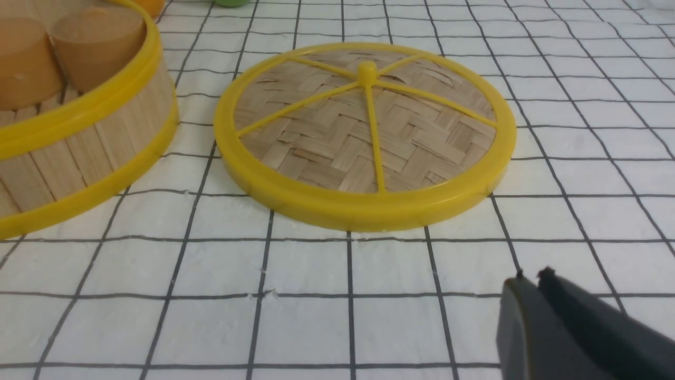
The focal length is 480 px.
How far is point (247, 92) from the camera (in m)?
0.375
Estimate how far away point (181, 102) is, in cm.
40.5
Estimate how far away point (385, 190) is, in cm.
29.8
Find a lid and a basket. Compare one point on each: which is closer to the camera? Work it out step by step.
Lid: pixel (363, 126), depth ≈ 33.2 cm
Basket: pixel (78, 143), depth ≈ 28.6 cm
Comparison: 28.6 < 33.2
Closer: basket
